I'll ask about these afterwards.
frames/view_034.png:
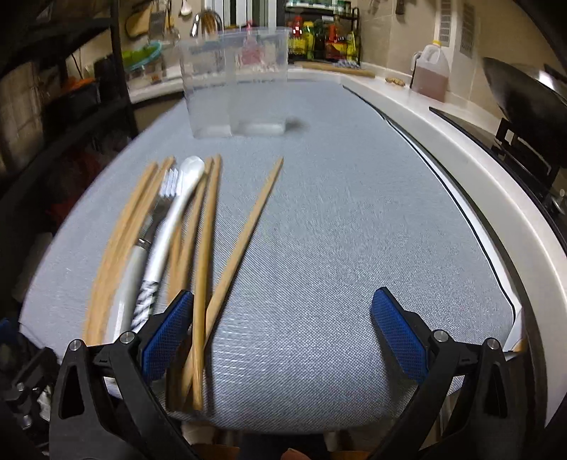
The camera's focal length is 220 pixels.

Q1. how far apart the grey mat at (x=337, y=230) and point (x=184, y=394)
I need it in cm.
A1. About 14.8 centimetres

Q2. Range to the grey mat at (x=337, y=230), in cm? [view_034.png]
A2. About 16.0 centimetres

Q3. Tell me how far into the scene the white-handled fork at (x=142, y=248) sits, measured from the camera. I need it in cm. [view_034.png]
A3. About 13.5 centimetres

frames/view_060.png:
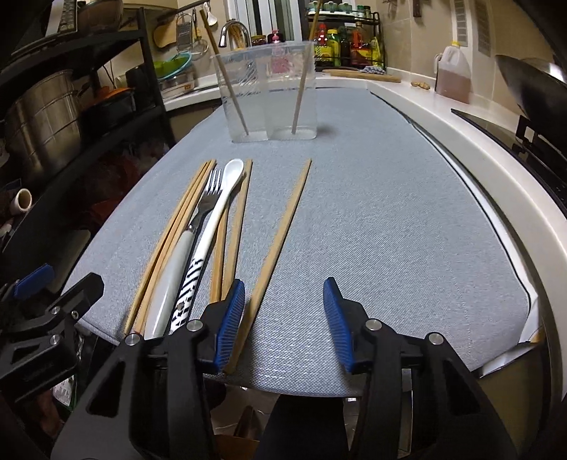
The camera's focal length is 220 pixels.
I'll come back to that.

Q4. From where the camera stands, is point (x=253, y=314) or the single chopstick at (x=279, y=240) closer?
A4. Point (x=253, y=314)

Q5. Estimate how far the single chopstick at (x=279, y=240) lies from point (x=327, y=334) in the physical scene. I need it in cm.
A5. About 8.0 centimetres

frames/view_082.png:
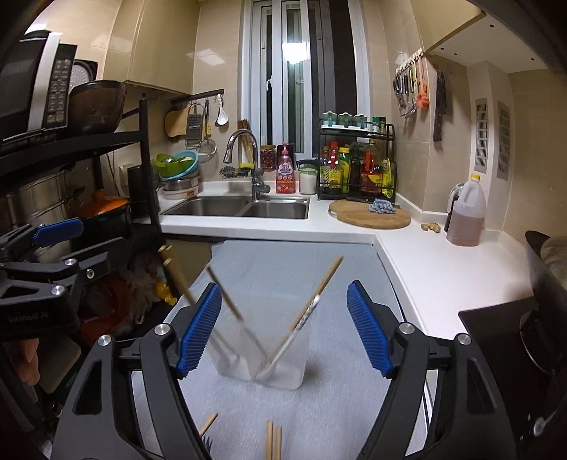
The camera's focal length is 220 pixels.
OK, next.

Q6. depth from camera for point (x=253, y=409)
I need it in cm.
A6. About 23.2 centimetres

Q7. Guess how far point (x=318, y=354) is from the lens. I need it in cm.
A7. About 32.6 centimetres

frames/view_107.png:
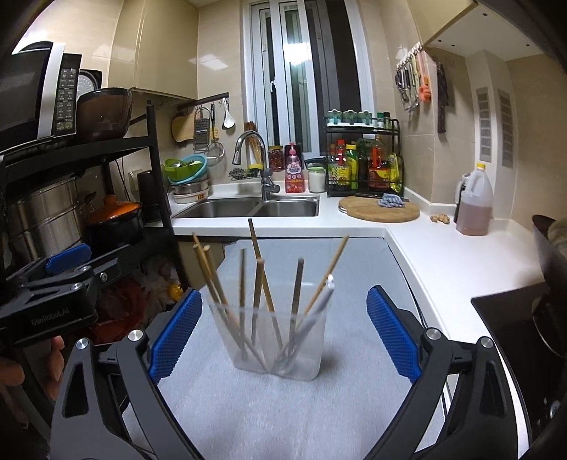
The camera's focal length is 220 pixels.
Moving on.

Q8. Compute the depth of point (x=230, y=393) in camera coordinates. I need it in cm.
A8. About 25.2 centimetres

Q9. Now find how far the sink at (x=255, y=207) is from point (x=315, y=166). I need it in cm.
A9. About 44.0 centimetres

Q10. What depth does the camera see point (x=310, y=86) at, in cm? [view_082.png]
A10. About 108.1 centimetres

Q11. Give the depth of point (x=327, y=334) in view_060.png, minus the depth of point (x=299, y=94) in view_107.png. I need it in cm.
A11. -102.4 centimetres

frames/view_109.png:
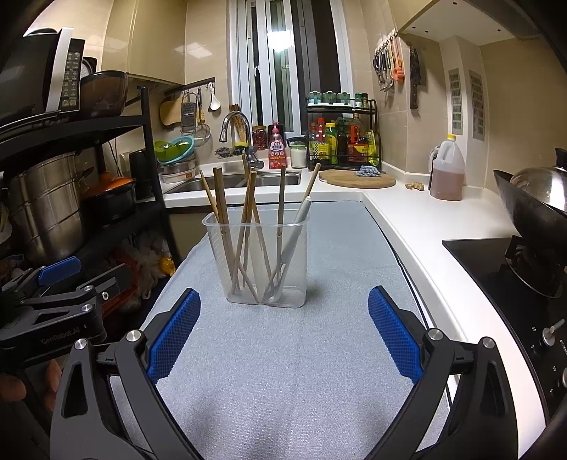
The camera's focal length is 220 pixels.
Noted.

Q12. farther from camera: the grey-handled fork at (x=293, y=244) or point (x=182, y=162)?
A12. Point (x=182, y=162)

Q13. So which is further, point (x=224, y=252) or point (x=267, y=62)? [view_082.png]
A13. Point (x=267, y=62)

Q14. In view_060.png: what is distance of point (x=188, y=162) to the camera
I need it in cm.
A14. About 30.2 centimetres

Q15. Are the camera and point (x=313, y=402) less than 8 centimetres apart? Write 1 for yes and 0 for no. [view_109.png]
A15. 0

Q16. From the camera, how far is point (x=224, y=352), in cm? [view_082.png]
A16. About 26.4 centimetres

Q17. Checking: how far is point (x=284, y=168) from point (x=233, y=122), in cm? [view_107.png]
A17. About 41.9 centimetres

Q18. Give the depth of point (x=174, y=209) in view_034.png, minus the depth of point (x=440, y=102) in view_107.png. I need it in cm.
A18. -37.2 centimetres

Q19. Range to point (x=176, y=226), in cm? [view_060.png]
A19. About 18.9 centimetres

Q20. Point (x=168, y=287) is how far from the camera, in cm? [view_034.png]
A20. About 12.0 centimetres

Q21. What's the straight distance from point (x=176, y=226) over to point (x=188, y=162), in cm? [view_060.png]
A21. About 16.0 centimetres

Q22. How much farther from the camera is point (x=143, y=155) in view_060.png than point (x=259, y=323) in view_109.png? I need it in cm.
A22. 48.9 centimetres

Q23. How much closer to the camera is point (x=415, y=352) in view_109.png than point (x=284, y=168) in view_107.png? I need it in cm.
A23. 117.9 centimetres

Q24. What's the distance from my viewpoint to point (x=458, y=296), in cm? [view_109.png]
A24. About 24.1 centimetres

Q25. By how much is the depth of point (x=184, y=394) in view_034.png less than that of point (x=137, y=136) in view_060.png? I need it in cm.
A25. 69.9 centimetres

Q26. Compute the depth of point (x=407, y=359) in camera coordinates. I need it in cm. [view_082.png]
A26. About 6.0 centimetres

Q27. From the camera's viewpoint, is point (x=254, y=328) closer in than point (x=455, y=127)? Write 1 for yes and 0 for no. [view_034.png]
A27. 1

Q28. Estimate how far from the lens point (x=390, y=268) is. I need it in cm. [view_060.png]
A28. About 14.0 centimetres

